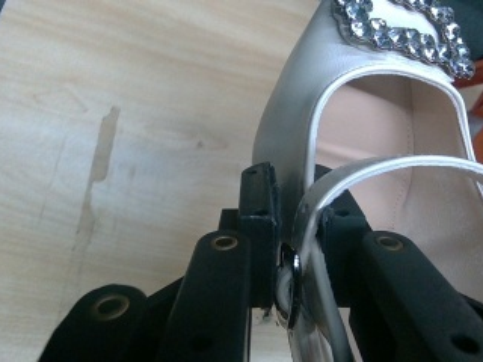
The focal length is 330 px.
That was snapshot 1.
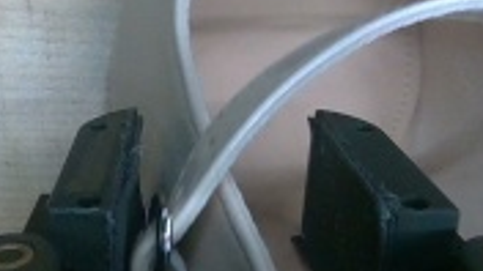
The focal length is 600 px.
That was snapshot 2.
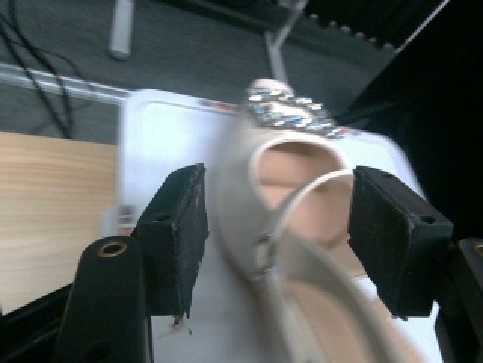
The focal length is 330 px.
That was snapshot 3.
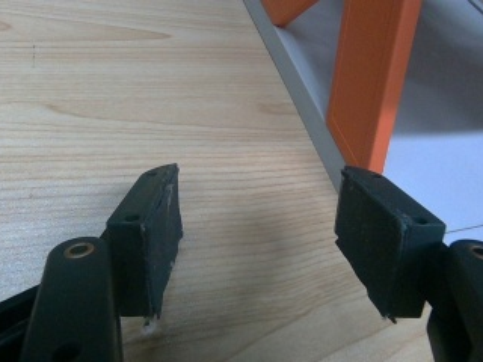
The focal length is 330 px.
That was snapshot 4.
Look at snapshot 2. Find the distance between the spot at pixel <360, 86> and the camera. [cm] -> 15.8 centimeters
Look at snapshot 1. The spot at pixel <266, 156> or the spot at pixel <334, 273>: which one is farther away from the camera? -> the spot at pixel <266, 156>
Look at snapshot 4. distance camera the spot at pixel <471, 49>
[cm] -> 25.2 centimeters
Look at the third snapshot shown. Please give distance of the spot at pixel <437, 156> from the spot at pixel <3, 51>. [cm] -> 151.5 centimeters
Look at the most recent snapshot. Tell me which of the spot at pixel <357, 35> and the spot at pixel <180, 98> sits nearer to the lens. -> the spot at pixel <357, 35>
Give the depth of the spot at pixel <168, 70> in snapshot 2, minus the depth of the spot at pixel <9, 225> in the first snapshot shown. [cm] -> -9.0 centimeters
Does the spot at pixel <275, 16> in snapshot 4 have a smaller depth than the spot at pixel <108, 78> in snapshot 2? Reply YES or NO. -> NO
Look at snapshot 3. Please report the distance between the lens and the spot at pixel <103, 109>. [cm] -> 113.8 centimeters
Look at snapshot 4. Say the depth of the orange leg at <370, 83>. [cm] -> 12.0 centimeters
